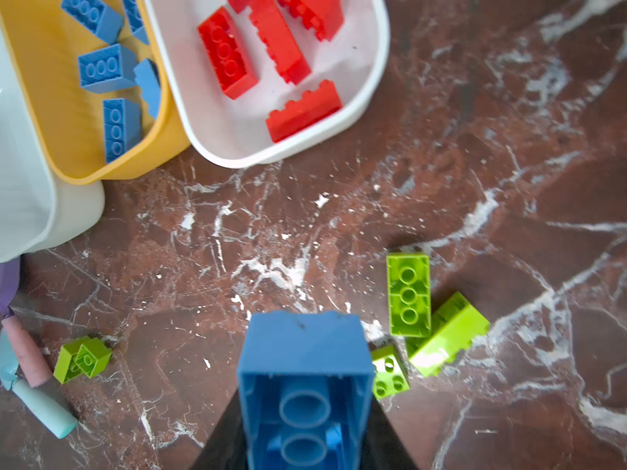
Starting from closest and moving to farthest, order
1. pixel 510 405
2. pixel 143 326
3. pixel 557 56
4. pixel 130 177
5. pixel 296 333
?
pixel 296 333
pixel 557 56
pixel 510 405
pixel 130 177
pixel 143 326

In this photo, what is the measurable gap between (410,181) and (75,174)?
1.072ft

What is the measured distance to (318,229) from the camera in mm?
259

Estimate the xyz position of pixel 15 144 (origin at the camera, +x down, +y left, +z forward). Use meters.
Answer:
(-0.120, 0.417, 0.349)

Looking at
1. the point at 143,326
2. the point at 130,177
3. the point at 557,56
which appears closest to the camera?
the point at 557,56

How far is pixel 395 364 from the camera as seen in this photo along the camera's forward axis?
0.233 m

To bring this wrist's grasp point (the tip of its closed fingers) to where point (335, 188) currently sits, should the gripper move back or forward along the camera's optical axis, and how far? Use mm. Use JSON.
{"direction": "forward", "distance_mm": 158}

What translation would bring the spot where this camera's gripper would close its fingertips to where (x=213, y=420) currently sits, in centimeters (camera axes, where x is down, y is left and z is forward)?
(15.8, 11.5, 21.9)

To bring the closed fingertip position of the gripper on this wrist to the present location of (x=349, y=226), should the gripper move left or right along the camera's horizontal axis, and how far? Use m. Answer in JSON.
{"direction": "right", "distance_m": 0.039}

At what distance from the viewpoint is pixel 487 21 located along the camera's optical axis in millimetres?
212

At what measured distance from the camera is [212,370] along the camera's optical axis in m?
0.306

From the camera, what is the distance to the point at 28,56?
26.2cm

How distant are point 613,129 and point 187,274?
15.38 inches

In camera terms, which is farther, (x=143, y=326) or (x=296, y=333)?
(x=143, y=326)

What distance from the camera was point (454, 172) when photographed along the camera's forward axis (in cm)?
22.7

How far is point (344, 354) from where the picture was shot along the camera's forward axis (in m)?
0.065

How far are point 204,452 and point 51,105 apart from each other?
37.3 centimetres

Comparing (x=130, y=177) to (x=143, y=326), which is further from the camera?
(x=143, y=326)

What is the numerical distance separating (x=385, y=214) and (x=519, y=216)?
0.102 m

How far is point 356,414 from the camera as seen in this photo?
6.9cm

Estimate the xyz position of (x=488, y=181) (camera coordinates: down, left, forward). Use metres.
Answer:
(-0.040, -0.140, 0.222)

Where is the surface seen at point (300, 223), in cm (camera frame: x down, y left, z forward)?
(-1.0, 1.4, 26.3)

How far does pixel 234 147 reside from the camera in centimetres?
24.5

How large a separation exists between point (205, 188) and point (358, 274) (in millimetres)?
184

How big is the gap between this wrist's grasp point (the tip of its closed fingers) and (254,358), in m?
0.039

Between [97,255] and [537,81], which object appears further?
[97,255]

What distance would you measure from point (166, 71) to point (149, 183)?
13.9 cm
